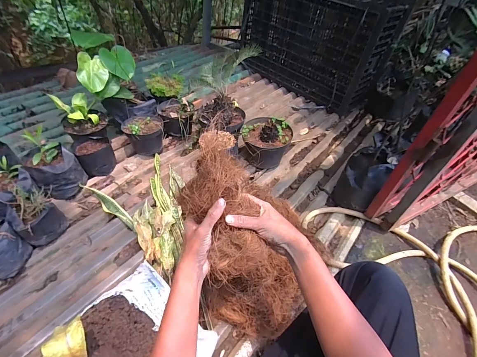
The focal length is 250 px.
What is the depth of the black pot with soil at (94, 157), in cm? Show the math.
Edge pixels: (90, 137), (99, 176)
True size ≈ 16.1 cm
Size in pixels = √((99 - 90)² + (176 - 137)²) = 40 px
Distance = focal length · true size / size in pixels = 250 · 16.1 / 40 = 100.6 cm
